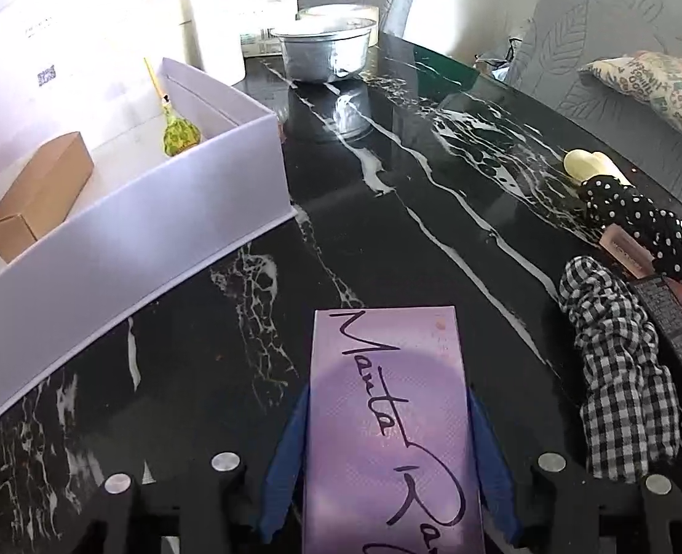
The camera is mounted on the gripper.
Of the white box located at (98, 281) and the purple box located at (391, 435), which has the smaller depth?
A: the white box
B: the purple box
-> B
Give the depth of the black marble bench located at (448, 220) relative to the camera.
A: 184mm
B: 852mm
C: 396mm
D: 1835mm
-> A
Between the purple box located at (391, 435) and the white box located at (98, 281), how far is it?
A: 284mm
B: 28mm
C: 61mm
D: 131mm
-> D
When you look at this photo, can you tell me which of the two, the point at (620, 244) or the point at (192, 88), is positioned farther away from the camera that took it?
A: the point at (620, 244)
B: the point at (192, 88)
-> B
